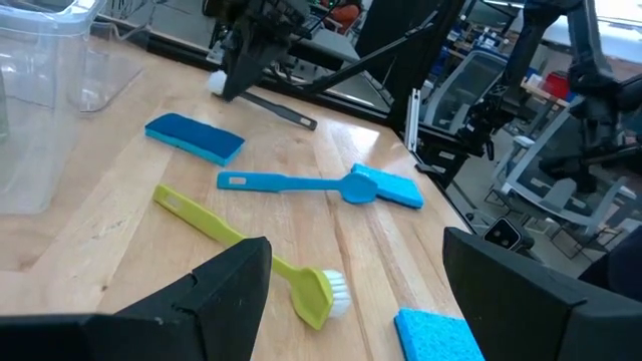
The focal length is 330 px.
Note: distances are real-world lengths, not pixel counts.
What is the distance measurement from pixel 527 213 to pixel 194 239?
2209 millimetres

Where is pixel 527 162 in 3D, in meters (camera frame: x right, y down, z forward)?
(1.173, -0.118, 1.855)

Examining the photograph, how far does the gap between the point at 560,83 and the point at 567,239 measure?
6.053ft

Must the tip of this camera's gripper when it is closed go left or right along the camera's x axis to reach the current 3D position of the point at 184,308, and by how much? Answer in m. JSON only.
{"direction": "left", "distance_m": 0.036}

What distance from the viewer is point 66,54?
0.189m

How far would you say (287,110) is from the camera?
22.77 inches

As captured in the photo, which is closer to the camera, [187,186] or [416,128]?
[187,186]

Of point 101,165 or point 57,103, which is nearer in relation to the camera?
point 57,103

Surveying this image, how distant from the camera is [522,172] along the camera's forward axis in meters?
1.875

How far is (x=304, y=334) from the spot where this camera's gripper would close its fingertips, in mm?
163

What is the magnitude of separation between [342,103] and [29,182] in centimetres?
60.3

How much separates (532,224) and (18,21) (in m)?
3.207

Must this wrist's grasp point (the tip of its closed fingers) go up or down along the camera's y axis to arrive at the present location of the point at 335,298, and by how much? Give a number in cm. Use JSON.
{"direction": "down", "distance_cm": 6.5}

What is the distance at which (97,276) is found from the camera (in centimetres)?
21.9

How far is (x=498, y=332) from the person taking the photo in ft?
0.254

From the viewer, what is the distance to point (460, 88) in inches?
97.22

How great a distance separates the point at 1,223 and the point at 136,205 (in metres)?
0.086

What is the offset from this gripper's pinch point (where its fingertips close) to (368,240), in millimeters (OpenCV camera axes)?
(41, 46, 261)

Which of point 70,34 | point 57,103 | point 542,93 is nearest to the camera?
point 70,34

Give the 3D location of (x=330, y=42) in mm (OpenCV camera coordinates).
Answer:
(25, -509, 1169)

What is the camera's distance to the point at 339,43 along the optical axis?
1.222 m

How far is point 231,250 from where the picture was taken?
0.090m

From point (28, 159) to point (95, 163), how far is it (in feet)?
0.314

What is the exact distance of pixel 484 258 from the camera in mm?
82

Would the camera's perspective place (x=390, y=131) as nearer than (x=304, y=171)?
No

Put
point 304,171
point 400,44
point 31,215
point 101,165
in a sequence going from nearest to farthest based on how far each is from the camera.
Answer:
1. point 31,215
2. point 101,165
3. point 304,171
4. point 400,44

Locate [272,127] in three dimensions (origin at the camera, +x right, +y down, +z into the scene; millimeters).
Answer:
(-84, -91, 533)
